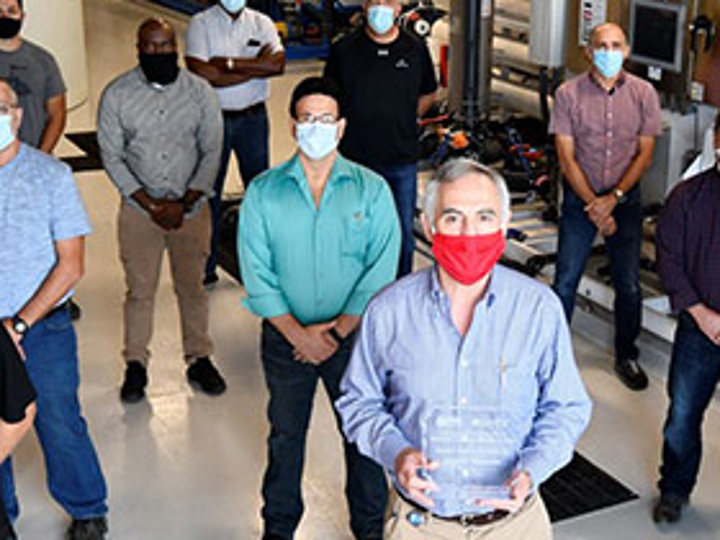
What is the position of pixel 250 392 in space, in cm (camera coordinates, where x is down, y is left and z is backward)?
(57, 51, -609)

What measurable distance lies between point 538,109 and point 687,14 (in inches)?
97.0

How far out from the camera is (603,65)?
19.3ft

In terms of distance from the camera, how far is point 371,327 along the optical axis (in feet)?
10.0

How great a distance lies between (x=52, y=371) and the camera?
4.45m

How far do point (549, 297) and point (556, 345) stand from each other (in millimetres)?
112

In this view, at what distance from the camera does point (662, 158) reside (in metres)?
6.54

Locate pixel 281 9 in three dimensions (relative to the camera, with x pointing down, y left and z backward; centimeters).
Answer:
(-304, 92, -1583)

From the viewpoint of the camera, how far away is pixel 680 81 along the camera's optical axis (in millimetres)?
6499

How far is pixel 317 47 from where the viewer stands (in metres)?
15.0

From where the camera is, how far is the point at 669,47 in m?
6.51

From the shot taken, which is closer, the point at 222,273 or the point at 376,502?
the point at 376,502

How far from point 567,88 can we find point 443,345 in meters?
3.30

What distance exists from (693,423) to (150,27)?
2.71 meters

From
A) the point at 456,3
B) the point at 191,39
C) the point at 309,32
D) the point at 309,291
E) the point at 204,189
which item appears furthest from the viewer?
the point at 309,32

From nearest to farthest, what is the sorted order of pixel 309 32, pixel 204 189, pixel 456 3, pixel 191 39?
pixel 204 189
pixel 191 39
pixel 456 3
pixel 309 32

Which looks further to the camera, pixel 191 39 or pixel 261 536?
pixel 191 39

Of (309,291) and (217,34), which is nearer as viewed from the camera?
(309,291)

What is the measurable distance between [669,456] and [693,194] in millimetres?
992

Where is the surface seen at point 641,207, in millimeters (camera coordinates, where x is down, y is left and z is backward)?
(-283, -1299, -6146)

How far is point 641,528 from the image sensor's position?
4856 mm

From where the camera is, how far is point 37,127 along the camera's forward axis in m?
6.24

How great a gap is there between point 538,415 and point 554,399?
5 cm
